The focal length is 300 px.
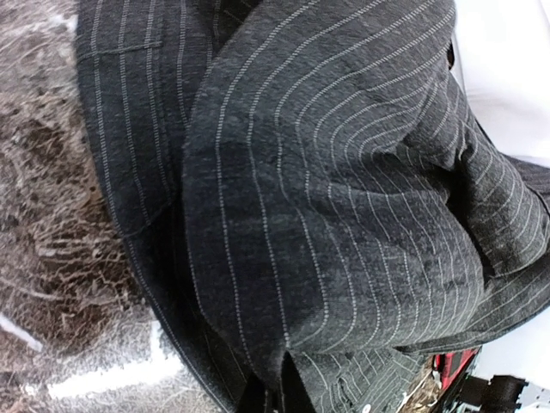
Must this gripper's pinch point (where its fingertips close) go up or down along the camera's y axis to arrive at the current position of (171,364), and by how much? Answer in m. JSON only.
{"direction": "down", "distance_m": 0.021}

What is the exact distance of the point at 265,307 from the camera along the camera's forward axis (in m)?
0.080

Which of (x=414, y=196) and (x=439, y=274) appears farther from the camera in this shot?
(x=414, y=196)

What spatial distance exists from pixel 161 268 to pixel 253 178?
0.180 ft

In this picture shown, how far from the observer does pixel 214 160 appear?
0.099 m

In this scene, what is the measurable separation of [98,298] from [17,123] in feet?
0.256

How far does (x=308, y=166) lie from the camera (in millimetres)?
112

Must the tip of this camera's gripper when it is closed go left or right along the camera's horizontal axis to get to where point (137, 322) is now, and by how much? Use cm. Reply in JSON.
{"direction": "left", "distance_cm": 5.9}

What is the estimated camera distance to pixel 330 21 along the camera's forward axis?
85 mm

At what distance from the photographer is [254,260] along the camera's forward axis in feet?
0.283

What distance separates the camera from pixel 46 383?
0.086m

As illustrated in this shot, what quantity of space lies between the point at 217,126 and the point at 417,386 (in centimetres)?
40.0

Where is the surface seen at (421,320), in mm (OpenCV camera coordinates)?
(61, 44, 99)

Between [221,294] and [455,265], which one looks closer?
[221,294]

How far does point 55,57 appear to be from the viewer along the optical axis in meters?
0.088

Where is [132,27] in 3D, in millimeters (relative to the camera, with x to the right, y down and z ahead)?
(-56, -75, 98)

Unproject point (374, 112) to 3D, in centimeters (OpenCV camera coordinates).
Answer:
(4.6, -4.1, 11.8)

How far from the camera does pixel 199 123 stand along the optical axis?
0.098 m

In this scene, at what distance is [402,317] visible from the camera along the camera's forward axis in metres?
0.095

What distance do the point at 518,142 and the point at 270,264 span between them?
0.532m

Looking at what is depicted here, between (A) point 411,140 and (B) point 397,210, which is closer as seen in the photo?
(B) point 397,210

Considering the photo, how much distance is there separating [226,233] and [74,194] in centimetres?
6.5

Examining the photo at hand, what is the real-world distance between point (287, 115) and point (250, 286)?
64mm

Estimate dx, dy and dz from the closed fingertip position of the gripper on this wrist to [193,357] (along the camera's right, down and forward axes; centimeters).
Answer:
(-3.7, 1.7, 3.2)

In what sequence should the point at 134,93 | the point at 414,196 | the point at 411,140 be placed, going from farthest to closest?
the point at 411,140 → the point at 414,196 → the point at 134,93

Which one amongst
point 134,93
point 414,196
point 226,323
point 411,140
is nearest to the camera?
point 226,323

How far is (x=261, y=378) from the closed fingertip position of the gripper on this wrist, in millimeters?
20
